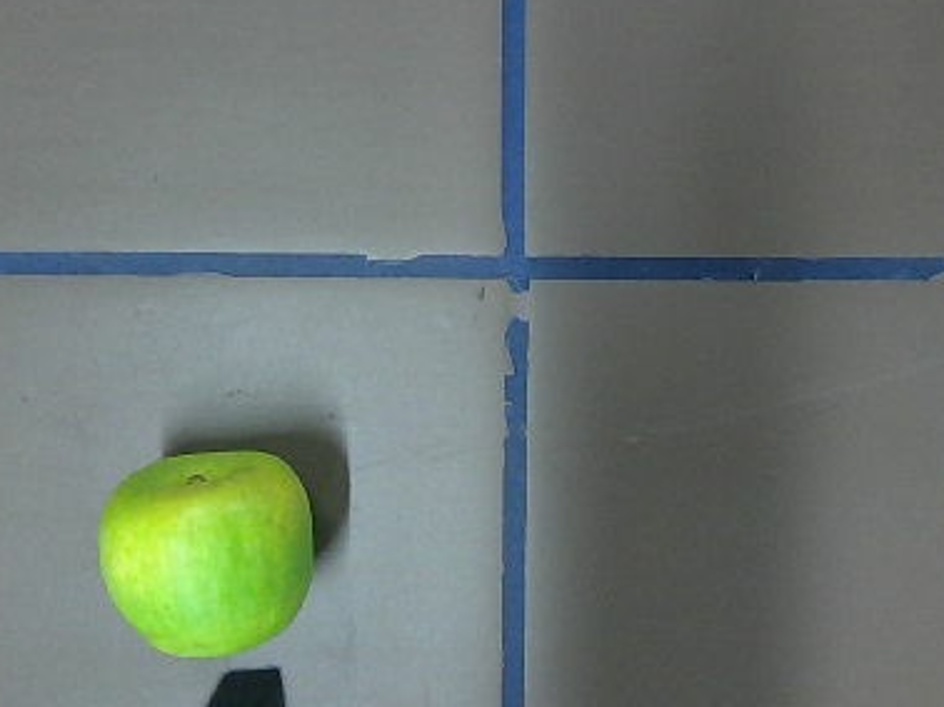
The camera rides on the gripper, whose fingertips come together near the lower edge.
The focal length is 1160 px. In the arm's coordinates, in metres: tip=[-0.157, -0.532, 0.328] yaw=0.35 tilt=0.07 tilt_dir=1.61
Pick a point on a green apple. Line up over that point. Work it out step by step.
Green apple: pixel (208, 550)
Going straight down, the gripper lands at: (562, 372)
Gap right in the image ≈ -0.135 m
Gap up in the image ≈ -0.055 m
Image right, in the arm's axes = (cos(yaw), sin(yaw)) = (cos(0.35), sin(0.35)) = (0.939, 0.343)
Image up, in the arm's axes = (-sin(yaw), cos(yaw)) = (-0.343, 0.939)
Move = gap right × image right + gap up × image up = -0.135 × (0.939, 0.343) + (-0.055) × (-0.343, 0.939) = (-0.108, -0.098) m
Goal = tip + move = (-0.157, -0.532) + (-0.108, -0.098) = (-0.265, -0.630) m
Distance to move = √((-0.108)² + (-0.098)²) = 0.146 m
Lined up before moving (within 0.02 m)? 0.146 ≥ 0.02, so no
